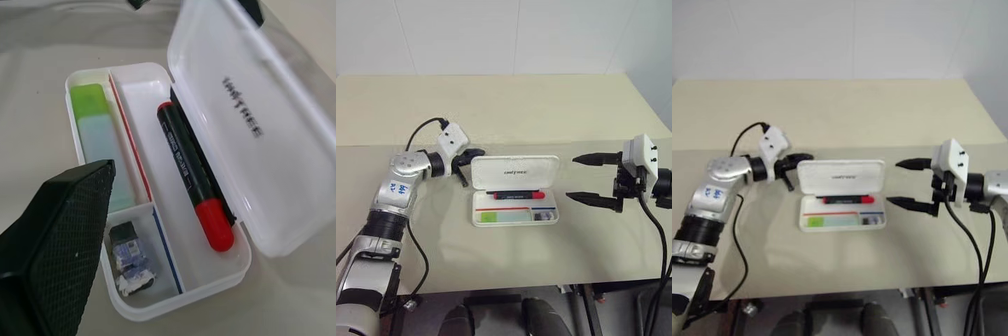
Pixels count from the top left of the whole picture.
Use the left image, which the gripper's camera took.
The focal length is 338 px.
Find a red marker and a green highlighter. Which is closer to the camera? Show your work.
Red marker: at (189, 174), depth: about 23.4 cm
Green highlighter: at (96, 127), depth: about 26.7 cm
Comparison: 23.4 < 26.7
Closer to the camera: red marker
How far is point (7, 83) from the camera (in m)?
0.285
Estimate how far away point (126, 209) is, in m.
0.229
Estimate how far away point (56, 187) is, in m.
0.073
